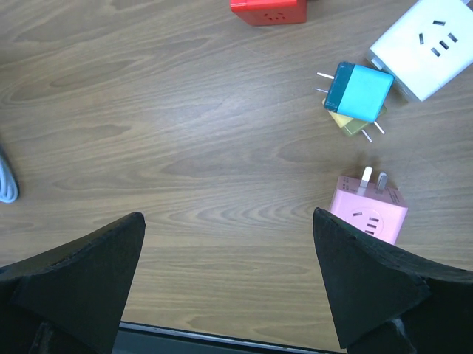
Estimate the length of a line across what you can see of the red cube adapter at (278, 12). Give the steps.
True span ≈ 6.5 cm
Endpoints: (234, 12), (306, 12)
Span in pixels = 306 - 234 = 72 px
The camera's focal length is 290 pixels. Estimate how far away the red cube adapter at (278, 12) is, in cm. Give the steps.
Depth = focal length · true span / span in pixels = 290 · 6.5 / 72 = 26.2 cm
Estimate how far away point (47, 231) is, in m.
0.505
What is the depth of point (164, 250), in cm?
42.1
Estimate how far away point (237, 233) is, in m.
0.371
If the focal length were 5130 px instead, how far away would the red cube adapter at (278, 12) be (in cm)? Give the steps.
Depth = focal length · true span / span in pixels = 5130 · 6.5 / 72 = 463.1 cm
